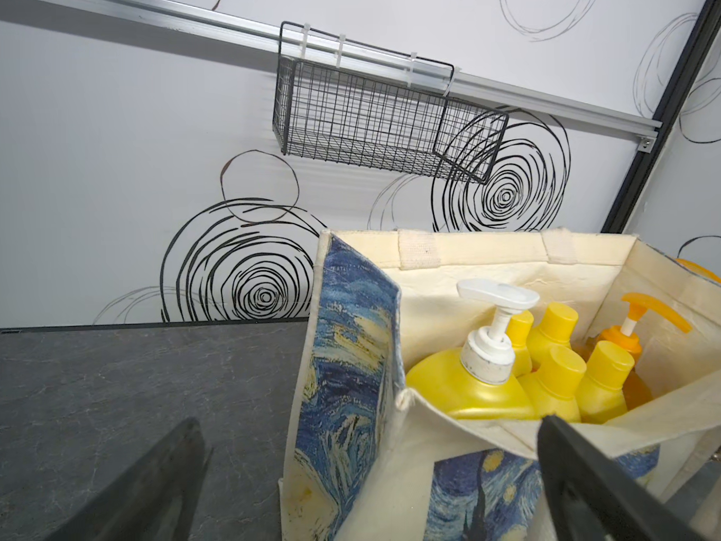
Is the white pump at pixel [487, 356] on the gripper's right or left side?
=> With respect to the fingers, the white pump at pixel [487, 356] is located on the right.
Along the gripper's pointing direction, would the white pump at pixel [487, 356] lie beyond a 60 millimeters advance?
=> yes
